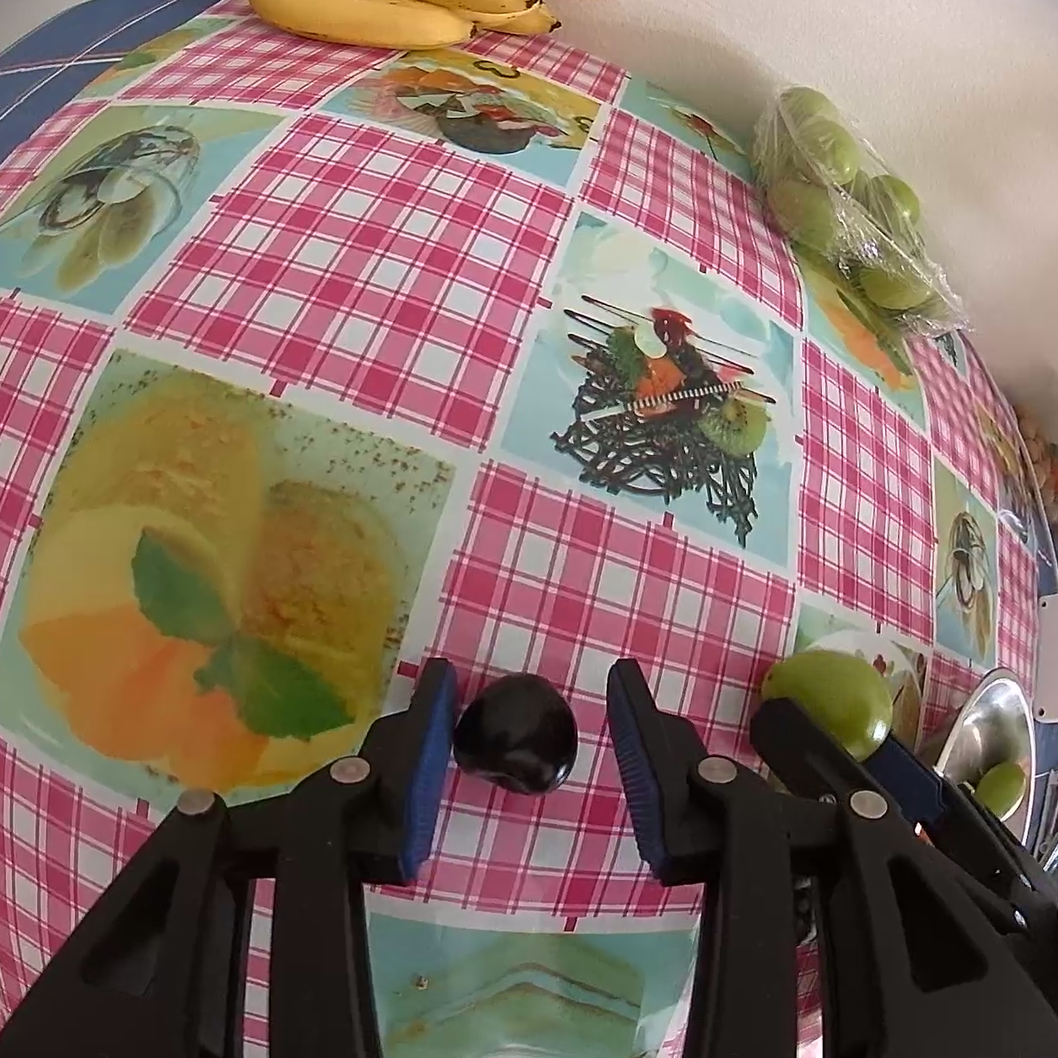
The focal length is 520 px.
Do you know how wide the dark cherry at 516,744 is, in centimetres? Around 2.9 centimetres across.
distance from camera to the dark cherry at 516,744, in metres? Roughly 0.109 metres from the viewpoint.
